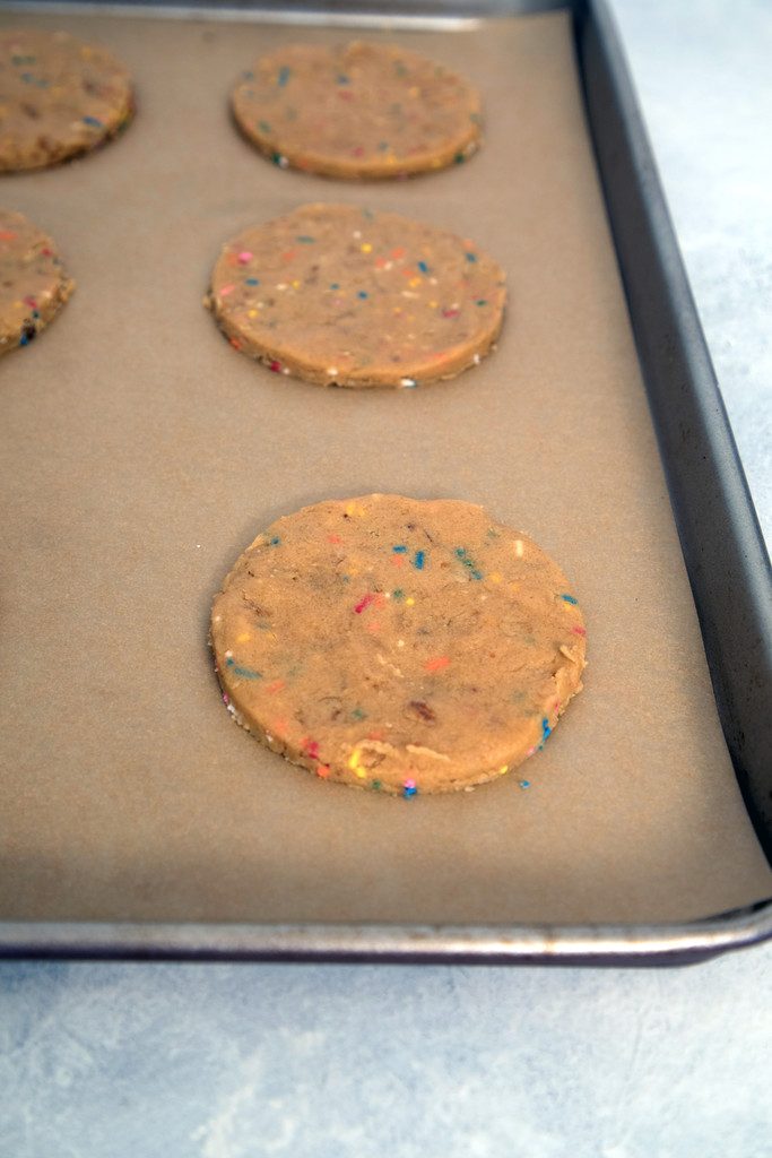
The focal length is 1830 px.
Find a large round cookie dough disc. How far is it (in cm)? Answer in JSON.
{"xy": [399, 644], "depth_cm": 36.7}
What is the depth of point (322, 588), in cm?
37.7
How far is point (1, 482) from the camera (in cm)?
39.9
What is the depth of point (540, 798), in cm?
35.0
